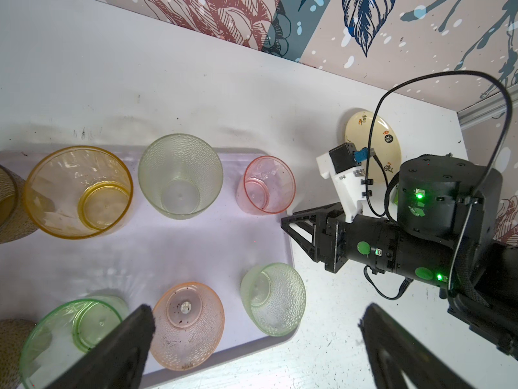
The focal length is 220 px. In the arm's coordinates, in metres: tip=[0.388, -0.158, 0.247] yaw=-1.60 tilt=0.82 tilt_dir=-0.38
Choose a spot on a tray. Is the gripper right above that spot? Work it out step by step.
Tray: at (17, 278)
Where the gripper would land: (196, 277)
Error right in the image ≈ -0.191 m
Error up in the image ≈ 0.004 m
Image right, in the arm's axes = (cos(yaw), sin(yaw)) = (cos(-1.60), sin(-1.60)) = (-0.029, -1.000)
Image up, in the arm's axes = (-sin(yaw), cos(yaw)) = (1.000, -0.029)
Move = error right * image right + error up * image up = -0.191 * (-0.029, -1.000) + 0.004 * (1.000, -0.029) = (0.010, 0.191) m
Goal = tip + move = (0.388, -0.158) + (0.010, 0.191) = (0.398, 0.033) m
Distance to move = sqrt(0.010^2 + 0.191^2) = 0.191 m
Lined up (within 0.02 m)? 0.191 >= 0.02, so no
